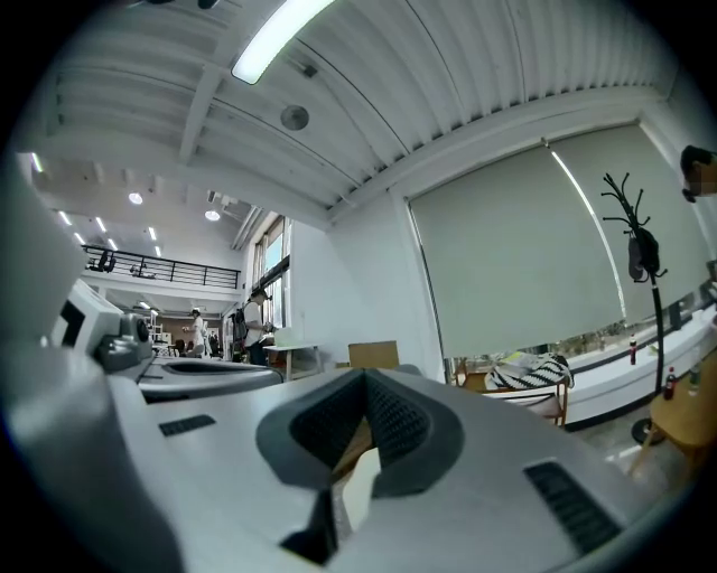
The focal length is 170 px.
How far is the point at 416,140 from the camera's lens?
1.487 meters

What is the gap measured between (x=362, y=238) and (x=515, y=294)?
174.1 cm

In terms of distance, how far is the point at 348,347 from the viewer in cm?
196.4

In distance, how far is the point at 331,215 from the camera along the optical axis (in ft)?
7.827

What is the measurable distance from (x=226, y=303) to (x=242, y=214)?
12.056 feet

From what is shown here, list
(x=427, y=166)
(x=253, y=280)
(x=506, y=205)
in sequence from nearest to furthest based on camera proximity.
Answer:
(x=506, y=205) < (x=427, y=166) < (x=253, y=280)

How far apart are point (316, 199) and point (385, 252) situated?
131.1 cm

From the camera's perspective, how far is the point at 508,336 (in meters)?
1.176

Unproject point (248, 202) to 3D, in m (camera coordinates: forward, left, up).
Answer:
(1.637, 1.357, 1.003)

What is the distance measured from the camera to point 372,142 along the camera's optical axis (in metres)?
1.474

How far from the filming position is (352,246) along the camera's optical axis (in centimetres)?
218.8

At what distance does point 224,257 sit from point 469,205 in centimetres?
811.3

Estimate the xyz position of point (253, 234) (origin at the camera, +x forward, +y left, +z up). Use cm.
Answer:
(568.9, 423.4, 204.4)

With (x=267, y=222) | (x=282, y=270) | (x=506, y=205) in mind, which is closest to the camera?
(x=506, y=205)

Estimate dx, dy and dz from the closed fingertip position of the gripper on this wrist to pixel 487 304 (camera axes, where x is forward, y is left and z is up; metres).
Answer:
(1.211, -1.103, -0.100)

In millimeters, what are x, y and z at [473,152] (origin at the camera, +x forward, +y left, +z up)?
(1320, -1140, 1418)

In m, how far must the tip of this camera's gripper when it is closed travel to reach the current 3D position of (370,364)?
1.826

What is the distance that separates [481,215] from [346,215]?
1707 mm

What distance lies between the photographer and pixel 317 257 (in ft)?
8.698

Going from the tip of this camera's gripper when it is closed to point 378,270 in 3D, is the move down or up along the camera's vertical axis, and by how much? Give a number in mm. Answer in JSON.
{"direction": "up", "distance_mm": 249}

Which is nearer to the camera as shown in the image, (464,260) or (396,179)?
(464,260)

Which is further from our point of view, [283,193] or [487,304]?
[283,193]

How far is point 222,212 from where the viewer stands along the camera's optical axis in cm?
484.5

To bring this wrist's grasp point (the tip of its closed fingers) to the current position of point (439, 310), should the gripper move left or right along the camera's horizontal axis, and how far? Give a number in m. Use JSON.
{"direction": "right", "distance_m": 0.752}

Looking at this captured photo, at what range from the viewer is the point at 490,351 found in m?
1.254

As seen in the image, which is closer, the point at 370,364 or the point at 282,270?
the point at 370,364

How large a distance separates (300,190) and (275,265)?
10.000 feet
